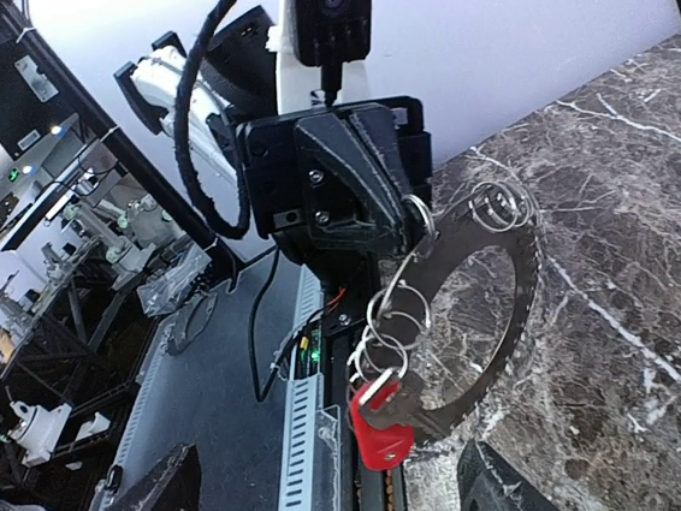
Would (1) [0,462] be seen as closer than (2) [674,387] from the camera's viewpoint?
No

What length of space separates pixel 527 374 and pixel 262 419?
289 mm

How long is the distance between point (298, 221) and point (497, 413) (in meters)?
0.21

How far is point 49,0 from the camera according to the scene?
18.83 inches

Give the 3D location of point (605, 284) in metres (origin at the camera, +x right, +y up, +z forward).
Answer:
(0.229, -0.024, 0.306)

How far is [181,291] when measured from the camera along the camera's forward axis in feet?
2.70

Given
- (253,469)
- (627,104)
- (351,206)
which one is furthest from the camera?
(627,104)

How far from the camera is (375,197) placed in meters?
0.15

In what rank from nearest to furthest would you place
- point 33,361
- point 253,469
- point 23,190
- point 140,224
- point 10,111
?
point 253,469 → point 10,111 → point 140,224 → point 33,361 → point 23,190

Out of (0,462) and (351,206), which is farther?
(0,462)

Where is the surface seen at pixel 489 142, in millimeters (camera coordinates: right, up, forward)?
(227, 172, 586)

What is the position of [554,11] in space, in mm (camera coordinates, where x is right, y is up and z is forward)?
(350, 396, 529)

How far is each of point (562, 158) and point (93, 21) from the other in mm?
728

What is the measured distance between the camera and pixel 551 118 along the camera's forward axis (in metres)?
0.53

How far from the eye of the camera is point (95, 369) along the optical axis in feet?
9.51

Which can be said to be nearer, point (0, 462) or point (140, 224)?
point (140, 224)

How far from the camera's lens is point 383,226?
14.8 centimetres

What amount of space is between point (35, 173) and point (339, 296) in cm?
532.9

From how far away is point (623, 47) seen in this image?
1.810 ft

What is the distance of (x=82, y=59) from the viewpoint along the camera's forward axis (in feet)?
1.79

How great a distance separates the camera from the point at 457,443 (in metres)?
0.29

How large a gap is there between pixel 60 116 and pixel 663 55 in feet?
3.62

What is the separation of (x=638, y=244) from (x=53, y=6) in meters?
0.87
